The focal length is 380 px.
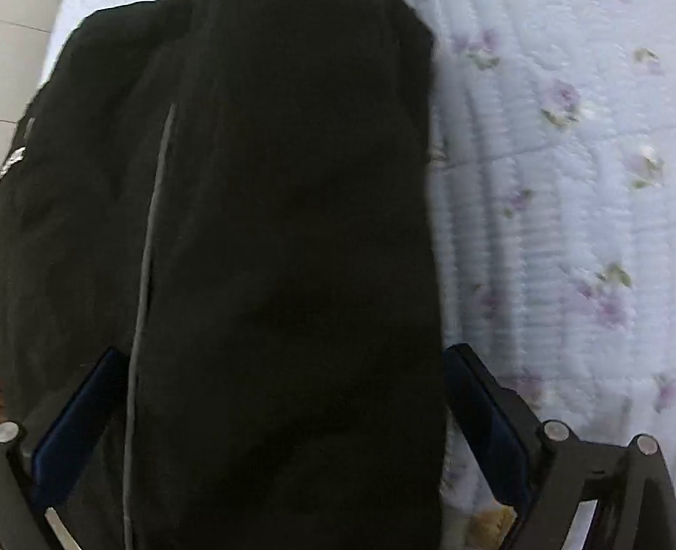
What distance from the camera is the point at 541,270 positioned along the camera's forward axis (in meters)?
0.112

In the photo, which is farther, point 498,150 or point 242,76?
point 498,150

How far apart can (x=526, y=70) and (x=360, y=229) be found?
0.090 meters

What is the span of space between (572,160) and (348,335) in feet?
0.301

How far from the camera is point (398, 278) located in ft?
0.296

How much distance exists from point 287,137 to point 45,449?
3.50 inches

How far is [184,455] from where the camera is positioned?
8.4 centimetres

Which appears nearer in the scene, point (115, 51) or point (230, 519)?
point (230, 519)

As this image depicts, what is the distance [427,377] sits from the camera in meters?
0.091

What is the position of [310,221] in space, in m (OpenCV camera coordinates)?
(-0.006, -0.012, 0.087)

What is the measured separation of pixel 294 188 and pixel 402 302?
0.037 metres

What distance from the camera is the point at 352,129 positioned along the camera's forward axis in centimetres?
8.8

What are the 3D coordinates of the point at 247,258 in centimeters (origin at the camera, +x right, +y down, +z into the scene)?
(-2.1, -0.4, 8.6)

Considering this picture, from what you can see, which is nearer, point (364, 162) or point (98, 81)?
point (364, 162)

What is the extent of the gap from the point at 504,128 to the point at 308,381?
0.104 meters

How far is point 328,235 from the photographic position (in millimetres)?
88

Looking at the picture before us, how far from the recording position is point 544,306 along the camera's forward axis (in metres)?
0.112

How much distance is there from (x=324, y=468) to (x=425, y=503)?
31 mm

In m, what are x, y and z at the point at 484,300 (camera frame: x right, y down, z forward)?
(0.050, 0.009, 0.124)

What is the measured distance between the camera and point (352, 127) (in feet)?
0.288

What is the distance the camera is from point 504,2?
110mm
